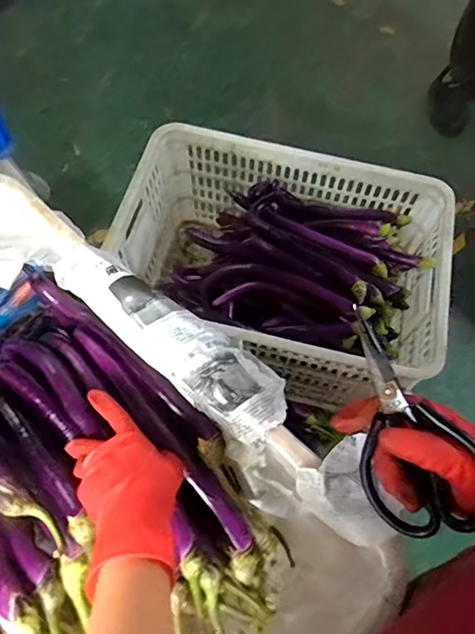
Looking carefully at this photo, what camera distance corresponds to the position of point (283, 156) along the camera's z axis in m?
0.98

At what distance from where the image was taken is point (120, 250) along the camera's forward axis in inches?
35.43

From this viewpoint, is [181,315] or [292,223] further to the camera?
[292,223]

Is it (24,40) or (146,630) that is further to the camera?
(24,40)

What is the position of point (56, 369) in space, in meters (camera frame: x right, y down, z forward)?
(-0.211, 0.061, 0.578)

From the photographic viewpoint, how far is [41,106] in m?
2.27

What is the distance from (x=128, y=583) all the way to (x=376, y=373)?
0.765 ft

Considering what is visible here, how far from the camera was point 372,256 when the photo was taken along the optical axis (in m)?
0.91

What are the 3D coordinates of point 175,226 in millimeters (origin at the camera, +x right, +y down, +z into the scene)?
(-155, -227, 1207)

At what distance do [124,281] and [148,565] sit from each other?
26.6 centimetres

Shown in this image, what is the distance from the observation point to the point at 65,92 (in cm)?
225.1

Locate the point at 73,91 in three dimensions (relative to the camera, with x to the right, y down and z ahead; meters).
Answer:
(-0.762, -1.055, 2.251)

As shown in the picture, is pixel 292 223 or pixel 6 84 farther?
pixel 6 84

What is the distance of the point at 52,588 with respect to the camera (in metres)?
0.47

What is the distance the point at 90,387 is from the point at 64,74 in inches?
84.20

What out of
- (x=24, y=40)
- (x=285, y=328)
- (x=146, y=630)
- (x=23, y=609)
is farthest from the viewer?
(x=24, y=40)

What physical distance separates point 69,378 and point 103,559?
0.817ft

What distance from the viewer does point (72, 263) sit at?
522 mm

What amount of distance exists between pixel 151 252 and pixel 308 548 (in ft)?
2.34

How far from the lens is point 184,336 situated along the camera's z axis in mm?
479

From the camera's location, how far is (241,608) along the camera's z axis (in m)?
0.49

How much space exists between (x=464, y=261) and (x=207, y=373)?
1.10 meters

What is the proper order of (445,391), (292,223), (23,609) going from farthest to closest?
(445,391)
(292,223)
(23,609)
